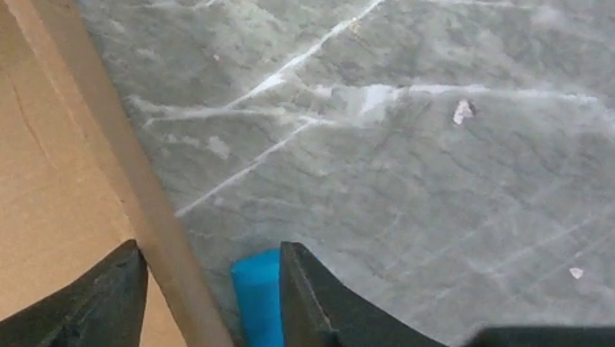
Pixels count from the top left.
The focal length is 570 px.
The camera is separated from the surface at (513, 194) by 8.5 in.
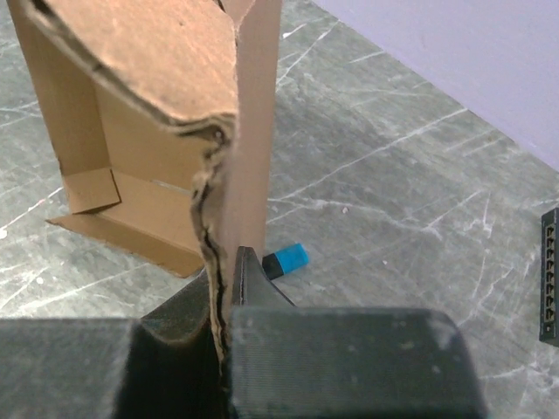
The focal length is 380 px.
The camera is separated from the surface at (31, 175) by 17.7 in.
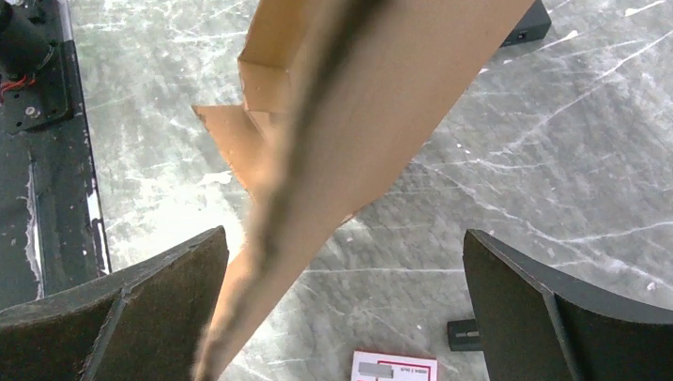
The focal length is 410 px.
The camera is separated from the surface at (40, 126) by 18.5 in.
